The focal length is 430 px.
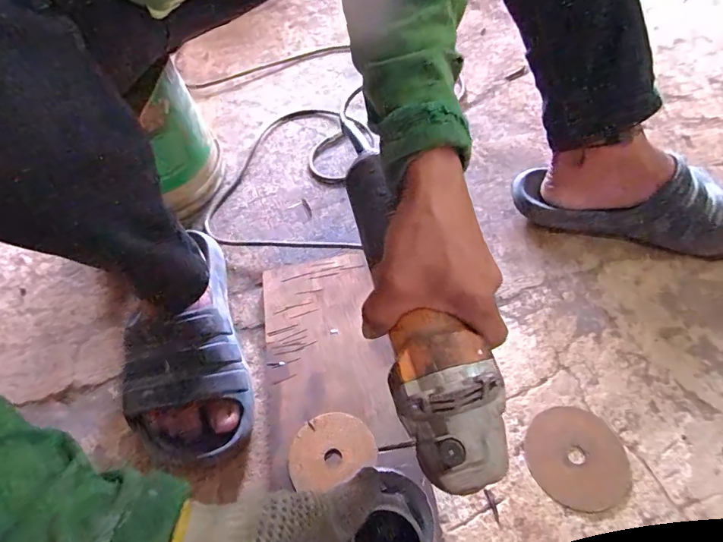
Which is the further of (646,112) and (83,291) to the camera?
(83,291)

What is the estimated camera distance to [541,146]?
0.61 m

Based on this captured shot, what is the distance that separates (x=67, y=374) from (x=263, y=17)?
2.561 ft

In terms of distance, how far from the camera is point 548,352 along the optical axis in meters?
0.45

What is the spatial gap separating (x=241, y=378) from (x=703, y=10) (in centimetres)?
104.9

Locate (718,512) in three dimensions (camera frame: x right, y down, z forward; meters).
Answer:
(0.293, 0.198, 0.350)

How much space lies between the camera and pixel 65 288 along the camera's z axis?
20.52 inches

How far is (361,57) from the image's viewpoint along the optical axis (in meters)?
0.32

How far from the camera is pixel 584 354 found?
1.442ft

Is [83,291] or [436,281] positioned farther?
[83,291]

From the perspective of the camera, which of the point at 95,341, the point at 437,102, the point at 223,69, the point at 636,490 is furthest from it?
the point at 223,69

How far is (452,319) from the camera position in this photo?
291mm

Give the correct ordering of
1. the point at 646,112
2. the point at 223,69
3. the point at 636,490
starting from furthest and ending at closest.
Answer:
the point at 223,69, the point at 646,112, the point at 636,490

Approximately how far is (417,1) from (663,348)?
0.40m

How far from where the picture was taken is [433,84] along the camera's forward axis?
0.27 metres

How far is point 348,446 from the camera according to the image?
388 millimetres

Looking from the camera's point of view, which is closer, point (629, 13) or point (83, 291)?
point (629, 13)

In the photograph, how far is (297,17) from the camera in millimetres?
897

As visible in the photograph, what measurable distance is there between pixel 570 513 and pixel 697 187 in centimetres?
36.4

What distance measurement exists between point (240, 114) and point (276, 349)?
0.46 metres

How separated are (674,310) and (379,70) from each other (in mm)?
399

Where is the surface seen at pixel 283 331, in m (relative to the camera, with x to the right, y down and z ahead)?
(-0.084, 0.065, 0.461)

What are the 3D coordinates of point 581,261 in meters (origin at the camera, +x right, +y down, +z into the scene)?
(0.257, -0.011, 0.500)
